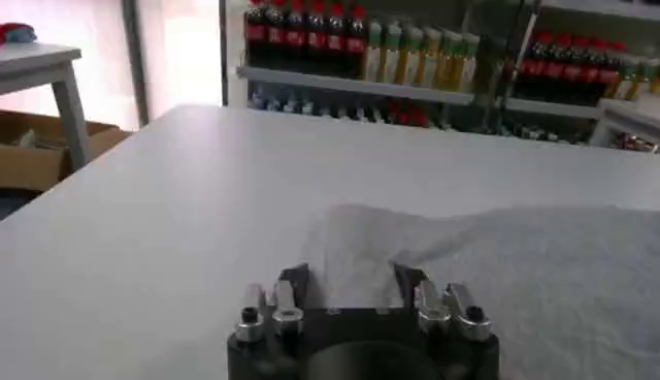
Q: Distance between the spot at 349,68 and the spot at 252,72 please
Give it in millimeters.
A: Around 361mm, point to point.
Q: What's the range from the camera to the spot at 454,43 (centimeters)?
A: Looks like 123.1cm.
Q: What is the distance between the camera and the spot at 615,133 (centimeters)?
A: About 116.9cm from the camera.
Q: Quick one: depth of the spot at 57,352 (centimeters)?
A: Around 16.6cm.
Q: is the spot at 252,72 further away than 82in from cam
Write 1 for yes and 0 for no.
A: 0
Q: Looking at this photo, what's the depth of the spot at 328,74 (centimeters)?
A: 125.2cm.
